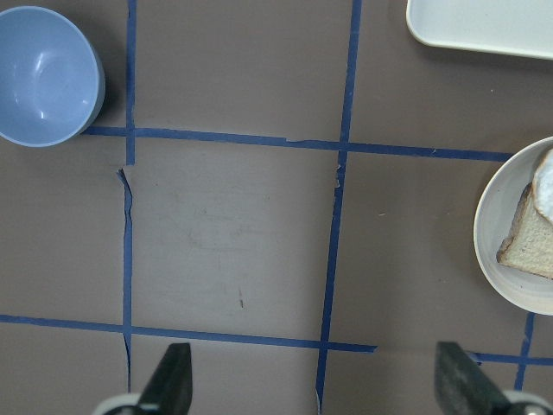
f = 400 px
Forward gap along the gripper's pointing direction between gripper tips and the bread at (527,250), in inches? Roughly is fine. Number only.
11
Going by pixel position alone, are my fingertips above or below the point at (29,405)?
above
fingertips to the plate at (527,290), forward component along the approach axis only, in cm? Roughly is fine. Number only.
29
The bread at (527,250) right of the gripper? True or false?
true
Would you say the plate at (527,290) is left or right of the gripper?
right
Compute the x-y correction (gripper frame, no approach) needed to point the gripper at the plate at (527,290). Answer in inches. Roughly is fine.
right by 11, then down by 3
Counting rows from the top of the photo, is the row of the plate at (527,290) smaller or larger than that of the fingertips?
smaller
